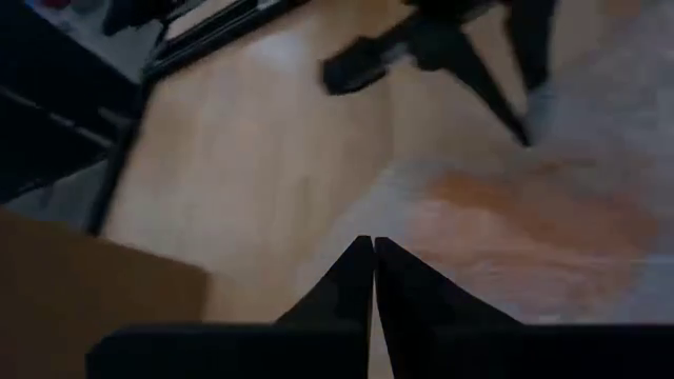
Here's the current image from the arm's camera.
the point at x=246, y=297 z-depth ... 32.4 centimetres
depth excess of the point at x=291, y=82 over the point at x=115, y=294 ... 16.0 centimetres
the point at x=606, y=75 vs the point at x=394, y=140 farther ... the point at x=394, y=140
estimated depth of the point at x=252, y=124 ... 43.5 centimetres
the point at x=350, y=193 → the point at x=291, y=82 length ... 19.6 centimetres
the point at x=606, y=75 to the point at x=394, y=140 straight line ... 16.3 centimetres
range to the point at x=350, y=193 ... 31.4 centimetres
